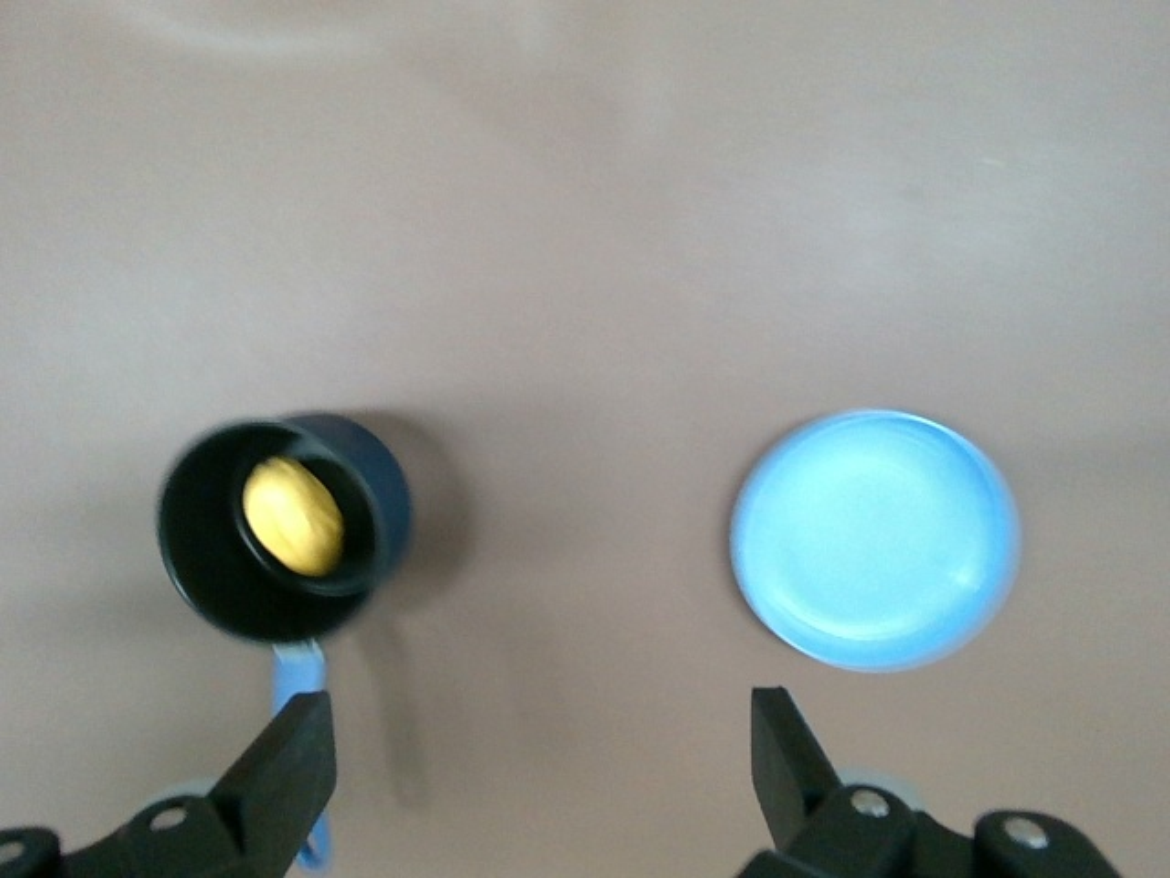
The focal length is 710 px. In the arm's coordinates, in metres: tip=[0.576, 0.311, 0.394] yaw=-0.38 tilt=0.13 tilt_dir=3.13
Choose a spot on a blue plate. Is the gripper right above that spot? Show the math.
Blue plate: at (874, 525)
Going straight down, the gripper lands at: (633, 435)
Error right in the picture ≈ 0.185 m
Error up in the picture ≈ -0.068 m
Picture right, in the arm's axes = (cos(yaw), sin(yaw)) = (cos(-0.38), sin(-0.38)) = (0.929, -0.371)
Picture up, in the arm's axes = (-sin(yaw), cos(yaw)) = (0.371, 0.929)
Move = error right * picture right + error up * picture up = 0.185 * (0.929, -0.371) + (-0.068) * (0.371, 0.929) = (0.147, -0.132) m
New position = tip + move = (0.576, 0.311) + (0.147, -0.132) = (0.723, 0.179) m
Length of the move = sqrt(0.147^2 + (-0.132)^2) = 0.198 m
Lined up (within 0.02 m)? 0.198 >= 0.02, so no
